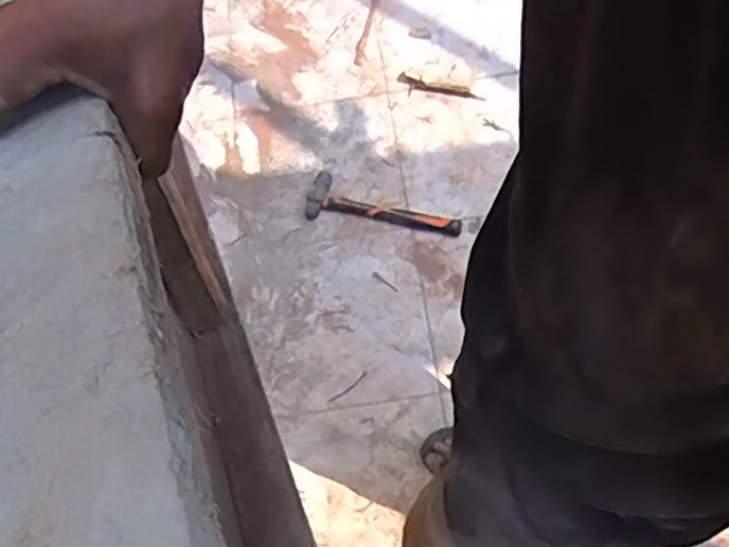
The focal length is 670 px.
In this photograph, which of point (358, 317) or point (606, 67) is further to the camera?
point (358, 317)

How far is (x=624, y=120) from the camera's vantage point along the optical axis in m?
0.257

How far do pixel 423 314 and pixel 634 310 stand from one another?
1.156 m

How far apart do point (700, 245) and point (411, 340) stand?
1226mm

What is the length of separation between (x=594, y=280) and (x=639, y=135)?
4.53 inches

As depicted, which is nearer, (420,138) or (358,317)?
(358,317)

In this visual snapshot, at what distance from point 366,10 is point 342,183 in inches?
23.01

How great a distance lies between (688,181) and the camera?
0.229 meters

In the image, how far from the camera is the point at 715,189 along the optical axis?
8.44 inches

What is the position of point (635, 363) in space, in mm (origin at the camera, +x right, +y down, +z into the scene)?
(136, 45, 330)

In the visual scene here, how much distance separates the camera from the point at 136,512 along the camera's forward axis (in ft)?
0.538

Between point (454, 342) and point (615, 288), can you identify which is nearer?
point (615, 288)

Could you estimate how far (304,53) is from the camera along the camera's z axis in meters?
1.846

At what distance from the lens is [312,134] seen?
1736mm

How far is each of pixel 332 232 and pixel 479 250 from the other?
1.020 m

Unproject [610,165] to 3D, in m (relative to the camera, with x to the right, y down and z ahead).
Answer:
(0.105, -0.046, 0.286)

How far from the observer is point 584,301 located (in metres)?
0.372

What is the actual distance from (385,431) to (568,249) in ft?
3.437

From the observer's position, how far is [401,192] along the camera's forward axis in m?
1.621

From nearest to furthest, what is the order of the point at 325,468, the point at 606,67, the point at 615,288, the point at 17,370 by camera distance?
the point at 17,370 → the point at 606,67 → the point at 615,288 → the point at 325,468

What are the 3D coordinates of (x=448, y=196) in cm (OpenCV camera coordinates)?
(20.1, -18.2, 159.9)

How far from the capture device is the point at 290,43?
1849 millimetres

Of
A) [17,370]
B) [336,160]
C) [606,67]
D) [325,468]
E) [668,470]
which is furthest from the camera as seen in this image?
[336,160]
